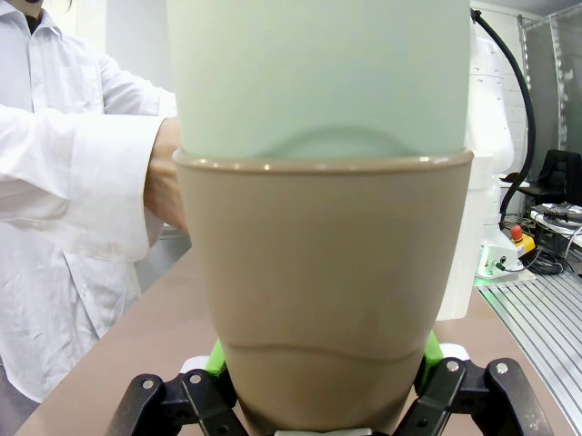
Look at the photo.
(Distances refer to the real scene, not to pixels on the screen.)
<question>Report the point-to-point distance between pixel (x=352, y=369) and pixel (x=345, y=133).</question>
<answer>~5.5cm.</answer>
<question>Measure how far pixel (x=204, y=14) and pixel (x=15, y=288) are from each other.</question>
<answer>~58.7cm.</answer>
<question>Give the 3D distance separating pixel (x=513, y=89) and pixel (x=561, y=106).</question>
<answer>~68.8cm.</answer>
<question>Ranking pixel (x=15, y=288) and pixel (x=345, y=133) by distance from the camera, which comes out farther?</question>
<answer>Pixel (x=15, y=288).</answer>
<question>Please report the distance between the lens and pixel (x=513, y=89).</question>
<answer>~324.2cm.</answer>
